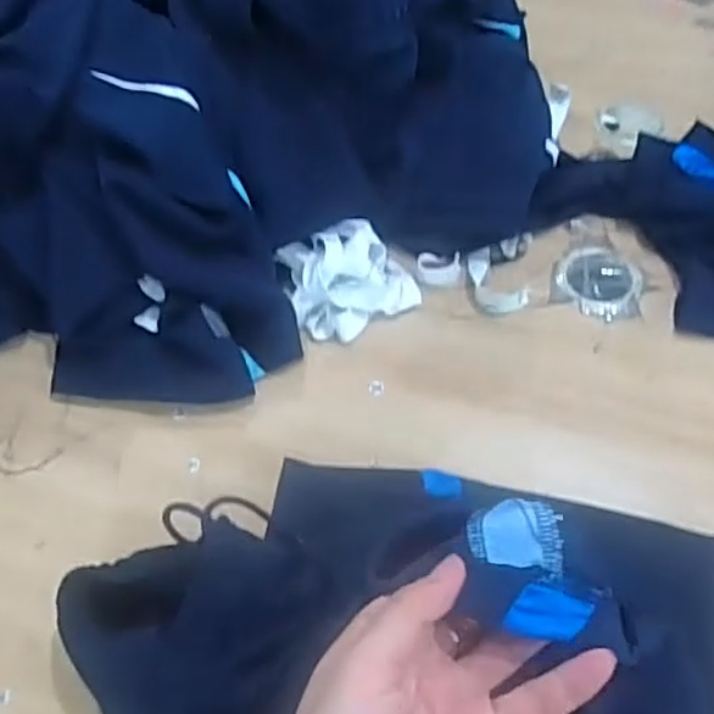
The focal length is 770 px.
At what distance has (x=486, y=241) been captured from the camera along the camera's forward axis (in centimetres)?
63.6

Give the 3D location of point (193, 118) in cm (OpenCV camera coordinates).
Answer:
(-12.1, -17.6, 56.5)

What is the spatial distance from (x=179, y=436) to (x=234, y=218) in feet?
0.560

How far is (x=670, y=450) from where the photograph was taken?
0.545 meters

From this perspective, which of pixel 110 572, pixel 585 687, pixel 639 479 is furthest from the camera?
pixel 639 479

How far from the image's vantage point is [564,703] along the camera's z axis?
29.2cm

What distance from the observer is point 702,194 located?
625mm

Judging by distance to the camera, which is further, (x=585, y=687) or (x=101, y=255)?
(x=101, y=255)

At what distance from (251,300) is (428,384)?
0.148 meters

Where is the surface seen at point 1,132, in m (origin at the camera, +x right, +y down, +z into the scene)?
(-0.250, -0.159, 0.540)

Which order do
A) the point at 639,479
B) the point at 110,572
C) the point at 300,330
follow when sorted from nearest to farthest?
the point at 110,572, the point at 639,479, the point at 300,330

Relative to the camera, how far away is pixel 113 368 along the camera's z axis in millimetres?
589

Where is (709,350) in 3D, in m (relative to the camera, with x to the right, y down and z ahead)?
(0.267, -0.005, 0.587)

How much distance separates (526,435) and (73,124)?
1.291 feet

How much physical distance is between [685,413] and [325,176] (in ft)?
1.056

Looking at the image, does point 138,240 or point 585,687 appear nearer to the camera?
point 585,687

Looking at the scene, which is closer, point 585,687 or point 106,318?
point 585,687

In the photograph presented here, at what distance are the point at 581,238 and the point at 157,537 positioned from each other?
416mm

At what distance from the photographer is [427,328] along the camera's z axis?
0.616 m

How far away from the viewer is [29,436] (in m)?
0.581

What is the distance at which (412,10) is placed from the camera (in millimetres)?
557

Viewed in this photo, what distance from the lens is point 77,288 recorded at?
22.69 inches

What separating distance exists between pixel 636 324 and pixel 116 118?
421mm
